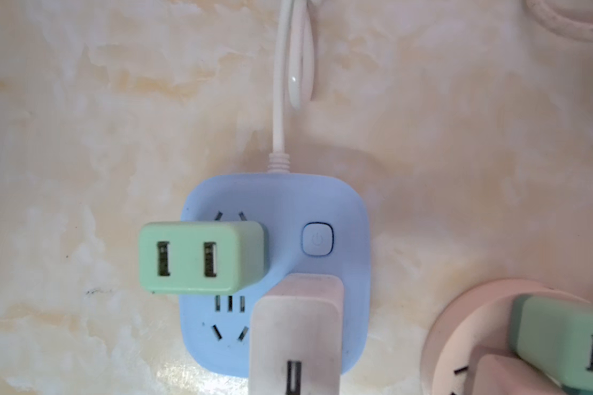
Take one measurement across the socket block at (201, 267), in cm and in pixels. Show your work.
True size ~ 2.6 cm
Edges: (201, 221), (202, 293)
Apparent size = sqrt((202 - 201)**2 + (293 - 221)**2) = 72 px
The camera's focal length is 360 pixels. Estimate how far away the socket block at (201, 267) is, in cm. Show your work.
Distance from the camera = focal length * true size / apparent size = 360 * 2.6 / 72 = 13.0 cm
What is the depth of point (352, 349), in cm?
17.8
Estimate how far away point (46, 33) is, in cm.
21.2
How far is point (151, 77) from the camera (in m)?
0.209
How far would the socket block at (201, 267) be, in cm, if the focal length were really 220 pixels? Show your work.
Distance from the camera = focal length * true size / apparent size = 220 * 2.6 / 72 = 7.9 cm
